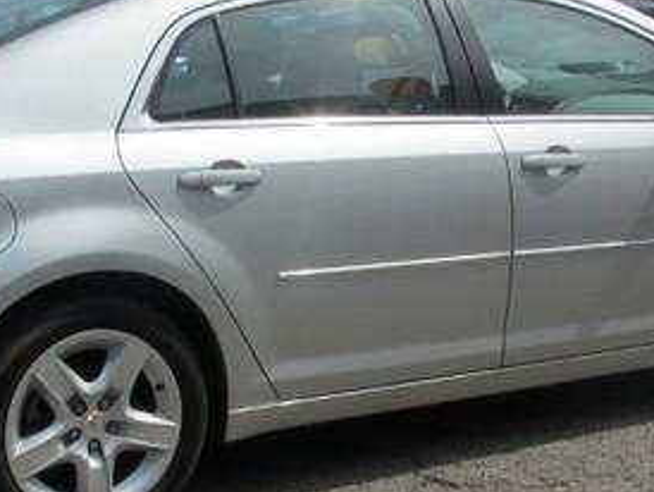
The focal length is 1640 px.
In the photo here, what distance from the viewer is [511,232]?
502 centimetres

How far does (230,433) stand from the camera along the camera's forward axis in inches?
183

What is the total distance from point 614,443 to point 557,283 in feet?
2.13

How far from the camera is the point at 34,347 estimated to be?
4.20 metres

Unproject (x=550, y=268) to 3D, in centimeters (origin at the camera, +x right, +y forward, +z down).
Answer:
(70, 513, 7)

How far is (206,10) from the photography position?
184 inches

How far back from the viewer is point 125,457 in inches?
177

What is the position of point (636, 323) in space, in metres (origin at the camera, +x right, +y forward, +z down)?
(1.01, 5.40, 0.26)

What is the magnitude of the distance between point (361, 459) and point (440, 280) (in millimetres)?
724

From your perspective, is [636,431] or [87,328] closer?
[87,328]

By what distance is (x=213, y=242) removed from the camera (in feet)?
14.7

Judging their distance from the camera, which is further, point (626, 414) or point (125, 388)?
point (626, 414)

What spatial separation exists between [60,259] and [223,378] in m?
0.66

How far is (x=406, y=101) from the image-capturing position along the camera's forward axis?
494 centimetres

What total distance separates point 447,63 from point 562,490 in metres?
1.35

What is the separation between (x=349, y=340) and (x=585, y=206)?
940 mm

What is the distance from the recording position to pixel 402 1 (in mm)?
5014

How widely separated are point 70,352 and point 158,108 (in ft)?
2.36

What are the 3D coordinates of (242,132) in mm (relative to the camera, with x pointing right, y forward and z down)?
(-237, 4577, -316)

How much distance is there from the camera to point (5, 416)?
4189 mm

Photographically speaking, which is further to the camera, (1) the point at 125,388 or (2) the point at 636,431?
(2) the point at 636,431
